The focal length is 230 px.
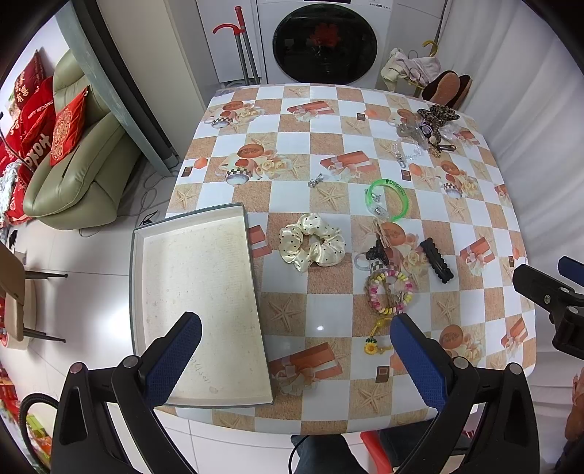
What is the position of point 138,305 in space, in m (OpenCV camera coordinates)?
(-0.258, 0.092, 0.299)

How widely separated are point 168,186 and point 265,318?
1.094 m

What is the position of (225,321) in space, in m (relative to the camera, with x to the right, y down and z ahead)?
(-0.100, 0.105, 0.303)

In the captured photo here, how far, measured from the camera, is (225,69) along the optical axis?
2.790ft

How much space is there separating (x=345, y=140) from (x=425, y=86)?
0.702 meters

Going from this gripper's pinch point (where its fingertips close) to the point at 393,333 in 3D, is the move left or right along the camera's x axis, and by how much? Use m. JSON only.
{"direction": "right", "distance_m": 0.052}

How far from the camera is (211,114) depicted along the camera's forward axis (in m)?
0.454

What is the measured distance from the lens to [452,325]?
28.9 centimetres

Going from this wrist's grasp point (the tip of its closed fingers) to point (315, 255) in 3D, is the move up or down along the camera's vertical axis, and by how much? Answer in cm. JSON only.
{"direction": "up", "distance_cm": 2.7}

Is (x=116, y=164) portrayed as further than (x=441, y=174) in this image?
Yes

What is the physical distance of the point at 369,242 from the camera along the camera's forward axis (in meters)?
0.341

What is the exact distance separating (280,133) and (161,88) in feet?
2.402

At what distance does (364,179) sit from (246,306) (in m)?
0.292

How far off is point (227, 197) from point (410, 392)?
0.442 meters

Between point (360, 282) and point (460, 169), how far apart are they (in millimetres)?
373

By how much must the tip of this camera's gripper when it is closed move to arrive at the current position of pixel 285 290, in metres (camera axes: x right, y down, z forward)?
(-0.013, 0.025, 0.191)

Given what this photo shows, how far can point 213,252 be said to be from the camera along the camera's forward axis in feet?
1.111

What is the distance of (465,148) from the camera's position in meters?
0.410

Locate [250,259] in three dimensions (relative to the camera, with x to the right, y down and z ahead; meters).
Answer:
(-0.061, 0.015, 0.311)

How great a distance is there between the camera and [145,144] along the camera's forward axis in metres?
0.824

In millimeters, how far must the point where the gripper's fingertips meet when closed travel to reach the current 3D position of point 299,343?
192

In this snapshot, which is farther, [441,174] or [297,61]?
[297,61]

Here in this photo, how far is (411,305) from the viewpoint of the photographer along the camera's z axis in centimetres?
30.6

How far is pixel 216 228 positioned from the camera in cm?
35.2

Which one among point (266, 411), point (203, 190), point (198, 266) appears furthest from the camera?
point (203, 190)

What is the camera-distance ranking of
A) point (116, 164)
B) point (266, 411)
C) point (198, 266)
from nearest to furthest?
point (266, 411) < point (198, 266) < point (116, 164)
